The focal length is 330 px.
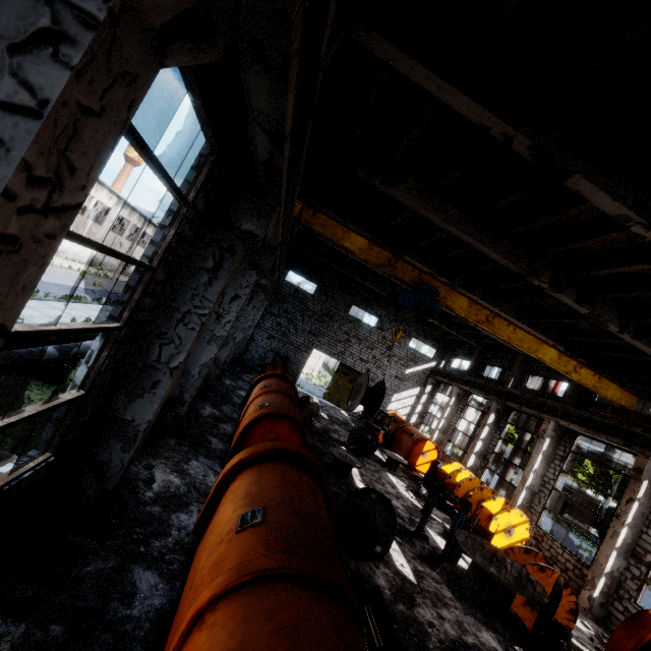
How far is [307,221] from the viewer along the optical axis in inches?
460

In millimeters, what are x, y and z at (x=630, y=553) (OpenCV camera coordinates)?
(11707, 8775, 12508)

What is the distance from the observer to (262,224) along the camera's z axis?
5.76 meters

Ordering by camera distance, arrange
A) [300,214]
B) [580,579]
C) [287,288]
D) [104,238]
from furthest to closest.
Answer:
[104,238] > [287,288] > [580,579] > [300,214]

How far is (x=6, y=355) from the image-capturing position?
7.83 meters

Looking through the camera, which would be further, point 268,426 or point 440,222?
point 440,222

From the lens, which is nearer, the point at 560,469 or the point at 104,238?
the point at 560,469

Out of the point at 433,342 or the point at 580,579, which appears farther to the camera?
the point at 433,342

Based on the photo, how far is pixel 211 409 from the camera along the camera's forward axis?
13.7 metres

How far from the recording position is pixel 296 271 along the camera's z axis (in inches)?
1117

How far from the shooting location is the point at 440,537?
501 inches

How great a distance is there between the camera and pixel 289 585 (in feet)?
11.4

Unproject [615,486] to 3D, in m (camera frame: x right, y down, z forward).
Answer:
(43.35, 24.07, 48.59)

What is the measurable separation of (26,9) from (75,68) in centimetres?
23

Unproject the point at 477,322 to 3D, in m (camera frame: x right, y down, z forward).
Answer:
(5.95, -0.10, 12.73)

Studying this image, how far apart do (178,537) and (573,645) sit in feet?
39.7

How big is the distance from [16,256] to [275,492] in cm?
500

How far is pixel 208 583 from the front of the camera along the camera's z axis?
3.91 meters

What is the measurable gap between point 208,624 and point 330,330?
84.8ft

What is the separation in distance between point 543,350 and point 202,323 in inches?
532

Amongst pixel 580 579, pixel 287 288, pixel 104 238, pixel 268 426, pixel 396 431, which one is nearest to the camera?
pixel 268 426

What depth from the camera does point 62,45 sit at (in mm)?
1149

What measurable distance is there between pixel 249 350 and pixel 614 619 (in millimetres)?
24964
